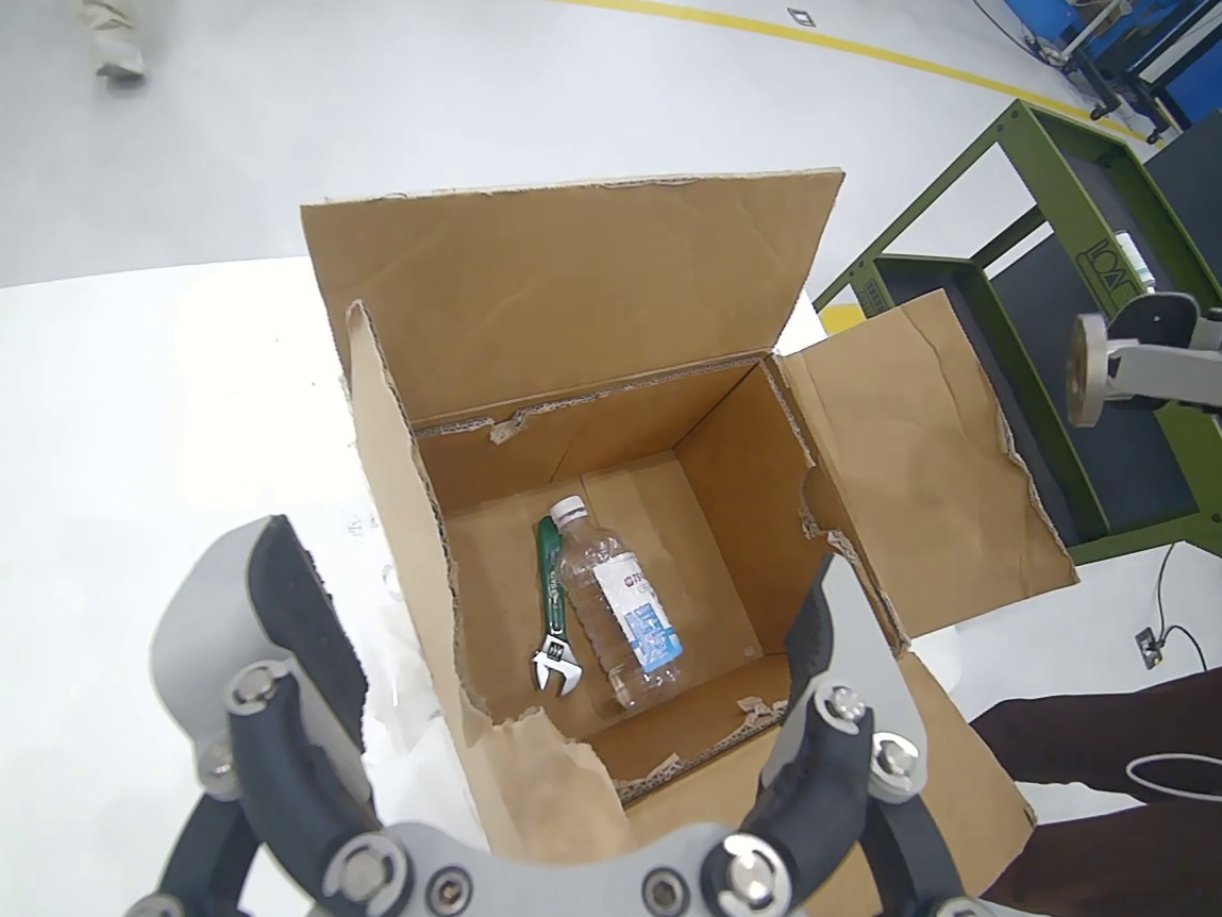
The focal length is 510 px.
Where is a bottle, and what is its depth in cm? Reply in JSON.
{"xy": [623, 617], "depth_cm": 39.7}
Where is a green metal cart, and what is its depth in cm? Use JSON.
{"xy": [1070, 235], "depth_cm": 64.4}
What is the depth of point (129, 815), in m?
0.330
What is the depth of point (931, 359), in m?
0.372
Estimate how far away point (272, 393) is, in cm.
43.9
